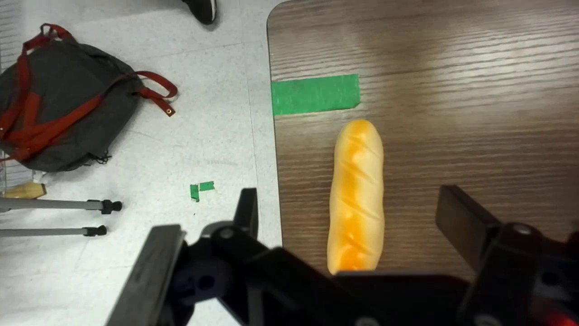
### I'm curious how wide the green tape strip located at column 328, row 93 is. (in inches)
That'd be about 0.9 inches.

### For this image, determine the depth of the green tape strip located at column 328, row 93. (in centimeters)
It's roughly 23.4 centimeters from the lens.

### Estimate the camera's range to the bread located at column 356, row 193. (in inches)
7.7 inches.

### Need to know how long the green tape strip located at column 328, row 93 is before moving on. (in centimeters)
Somewhere around 6.2 centimeters.

